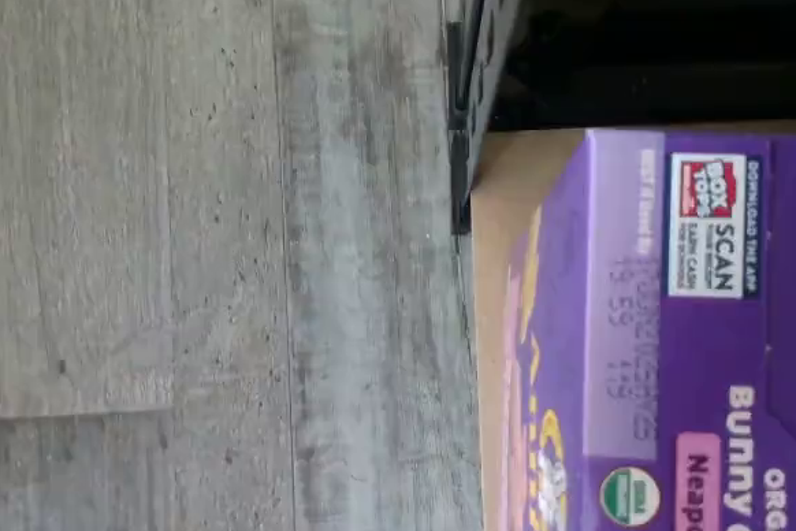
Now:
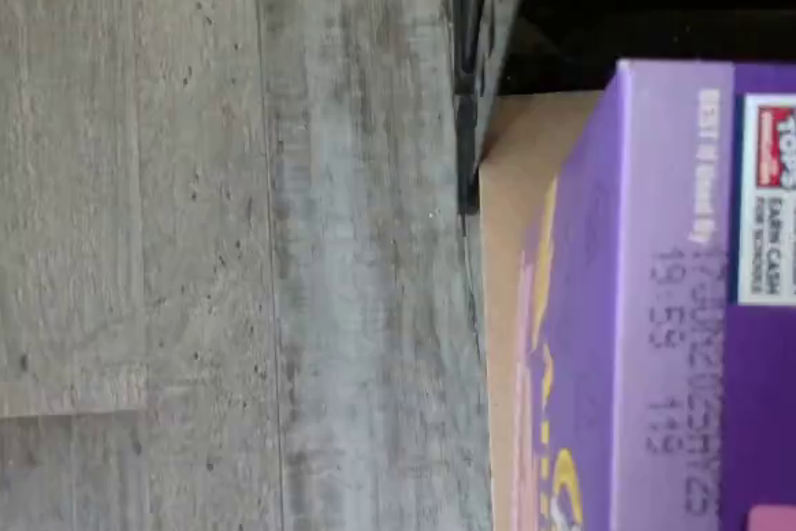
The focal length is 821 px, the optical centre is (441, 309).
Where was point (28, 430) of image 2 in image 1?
[64, 428]
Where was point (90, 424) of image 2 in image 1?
[122, 423]
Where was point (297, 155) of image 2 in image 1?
[309, 182]
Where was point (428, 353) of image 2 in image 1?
[425, 359]
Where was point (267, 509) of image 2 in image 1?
[280, 499]
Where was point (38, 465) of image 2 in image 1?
[74, 460]
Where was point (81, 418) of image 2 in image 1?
[113, 416]
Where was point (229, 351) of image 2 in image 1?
[247, 356]
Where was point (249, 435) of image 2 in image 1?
[265, 432]
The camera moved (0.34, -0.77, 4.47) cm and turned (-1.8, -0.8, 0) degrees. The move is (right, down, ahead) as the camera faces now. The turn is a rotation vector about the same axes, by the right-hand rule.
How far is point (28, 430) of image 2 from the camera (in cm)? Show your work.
Same point in image 1: (64, 428)
Lens distortion: small
Corrected for the turn = (64, 428) rotated by (1.8, 0.8, 0) degrees = (79, 401)
Parallax in x = 79 - 28 = 51 px
Pixels from centre = 79 - 441 = -362 px
Depth = (focal length * move right - pixels from centre * move ahead) / parallax = (821 * 0.34 - (-362) * 4.47) / 51 = (279.14 - (-1618.14)) / 51 = 1897.28 / 51 = 37.2 cm
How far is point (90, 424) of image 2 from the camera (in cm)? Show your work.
Same point in image 1: (122, 423)
Lens distortion: small
Corrected for the turn = (122, 423) rotated by (1.8, 0.8, 0) degrees = (136, 396)
Parallax in x = 136 - 90 = 46 px
Pixels from centre = 136 - 441 = -305 px
Depth = (focal length * move right - pixels from centre * move ahead) / parallax = (821 * 0.34 - (-305) * 4.47) / 46 = (279.14 - (-1363.35)) / 46 = 1642.49 / 46 = 35.7 cm
